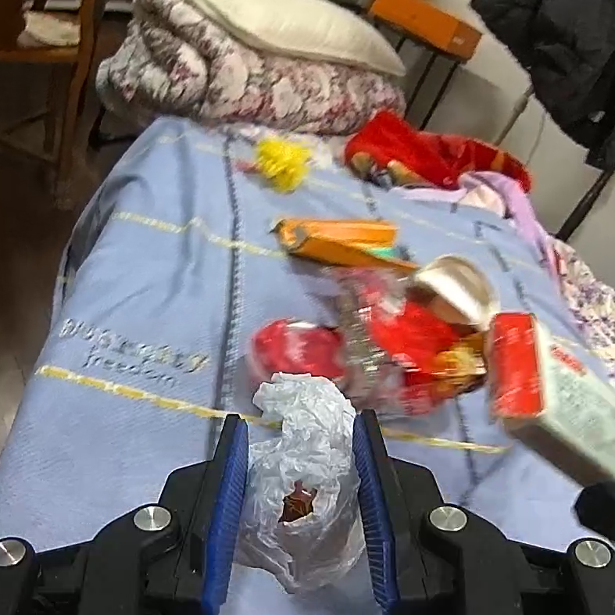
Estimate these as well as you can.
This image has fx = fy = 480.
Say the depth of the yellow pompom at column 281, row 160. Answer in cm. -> Depth: 43.5 cm.
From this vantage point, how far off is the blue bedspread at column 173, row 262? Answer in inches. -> Somewhere near 12.9 in.
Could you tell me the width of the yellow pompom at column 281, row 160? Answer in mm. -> That'd be about 50 mm.
